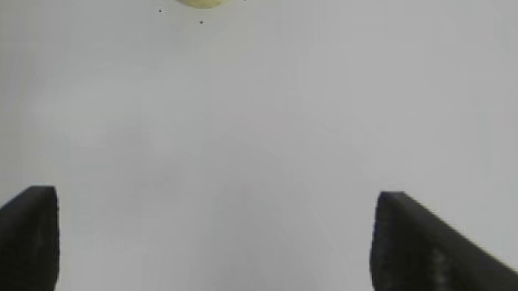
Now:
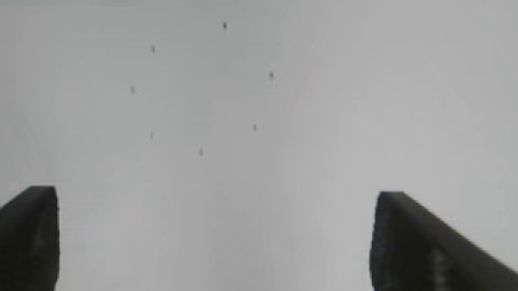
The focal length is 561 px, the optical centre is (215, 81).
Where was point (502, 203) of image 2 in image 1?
[461, 50]
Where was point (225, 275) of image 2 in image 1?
[225, 124]
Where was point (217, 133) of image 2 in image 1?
[216, 5]
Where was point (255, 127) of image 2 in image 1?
[246, 0]
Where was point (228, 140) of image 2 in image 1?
[225, 10]
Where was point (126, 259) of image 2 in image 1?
[138, 115]
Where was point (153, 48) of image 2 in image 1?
out of view
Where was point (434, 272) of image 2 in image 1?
on the gripper
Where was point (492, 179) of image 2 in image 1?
[449, 30]
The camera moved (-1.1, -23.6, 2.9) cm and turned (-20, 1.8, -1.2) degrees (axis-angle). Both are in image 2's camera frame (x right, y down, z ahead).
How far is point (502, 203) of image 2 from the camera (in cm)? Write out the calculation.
Match in image 1: (461, 50)
Lens distortion: small
With the camera's turn undone = (461, 50) rotated by (20, -1.8, 1.2) degrees = (462, -151)
Disparity in y = -151 - 203 = -354 px
Pixels from centre = -151 - 81 = -232 px
Depth = (focal length × move down - pixels from centre × move ahead) / disparity = (561 × (-23.6) - (-232) × 2.9) / (-354) = (-13239.6 - (-672.8)) / (-354) = -12566.8 / (-354) = 35.5 cm
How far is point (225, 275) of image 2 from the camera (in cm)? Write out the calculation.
Match in image 1: (225, 124)
Lens distortion: small
With the camera's turn undone = (225, 124) rotated by (20, -1.8, 1.2) degrees = (208, -76)
Disparity in y = -76 - 275 = -351 px
Pixels from centre = -76 - 81 = -157 px
Depth = (focal length × move down - pixels from centre × move ahead) / disparity = (561 × (-23.6) - (-157) × 2.9) / (-351) = (-13239.6 - (-455.3)) / (-351) = -12784.3 / (-351) = 36.4 cm
